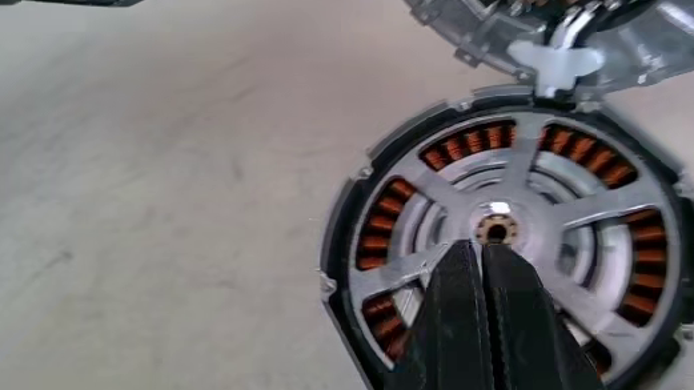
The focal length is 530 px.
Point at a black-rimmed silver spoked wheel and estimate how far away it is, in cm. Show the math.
Position in the image: (542, 181)
Edge pixels: (346, 229), (682, 256)
Size in pixels = sqrt((682 - 346)^2 + (256 - 229)^2) = 337 px
Physical size ≈ 7.9 cm
Distance from the camera = focal length * physical size / size in pixels = 530 * 7.9 / 337 = 12.4 cm
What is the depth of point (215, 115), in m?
0.212
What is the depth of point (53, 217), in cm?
21.3
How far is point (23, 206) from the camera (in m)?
0.223
